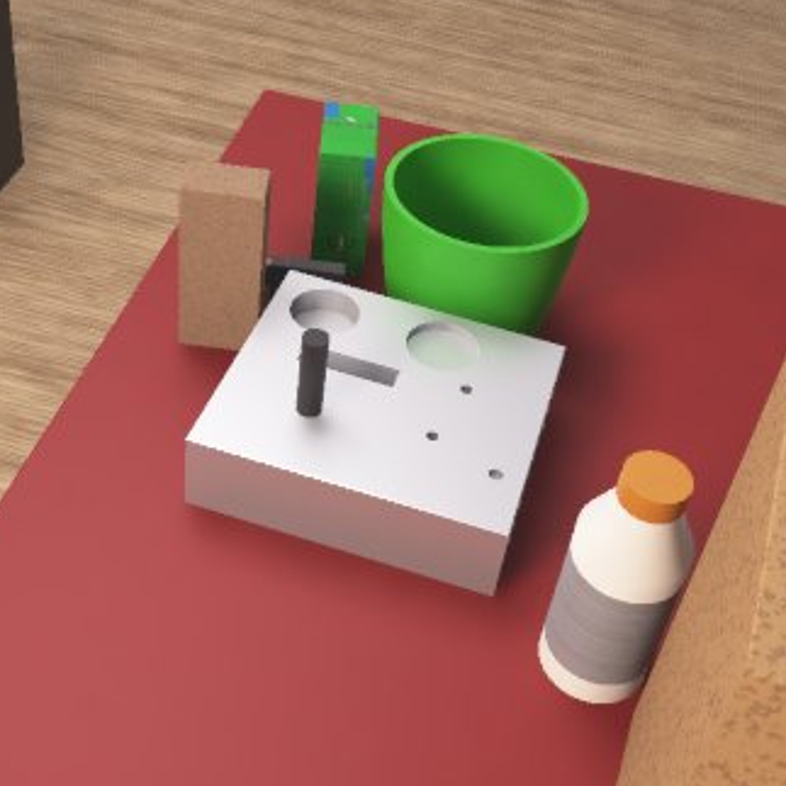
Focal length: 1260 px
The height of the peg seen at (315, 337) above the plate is 4.8cm.
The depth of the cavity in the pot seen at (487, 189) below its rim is 8.7cm.
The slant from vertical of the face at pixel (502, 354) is 90 deg.
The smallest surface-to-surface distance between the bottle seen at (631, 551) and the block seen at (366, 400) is 3.0cm.
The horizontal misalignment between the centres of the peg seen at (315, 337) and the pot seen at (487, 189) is 17.7cm.
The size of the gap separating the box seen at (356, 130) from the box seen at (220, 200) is 6.0cm.
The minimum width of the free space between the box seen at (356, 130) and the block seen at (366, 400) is 6.1cm.
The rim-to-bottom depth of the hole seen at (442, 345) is 0.6cm.
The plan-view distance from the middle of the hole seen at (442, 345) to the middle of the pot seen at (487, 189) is 9.5cm.
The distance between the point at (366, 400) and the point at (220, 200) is 13.3cm.
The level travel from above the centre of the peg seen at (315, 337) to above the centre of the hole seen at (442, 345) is 9.2cm.
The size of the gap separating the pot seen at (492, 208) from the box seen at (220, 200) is 6.8cm.
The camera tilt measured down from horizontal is 43 deg.
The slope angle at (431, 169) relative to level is 86 deg.
